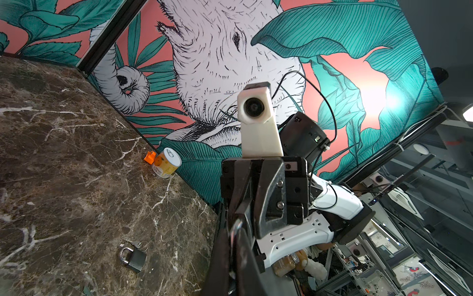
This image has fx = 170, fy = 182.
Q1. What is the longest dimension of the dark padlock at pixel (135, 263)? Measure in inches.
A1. 2.0 inches

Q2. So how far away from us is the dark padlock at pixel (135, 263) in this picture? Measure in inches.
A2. 12.6 inches

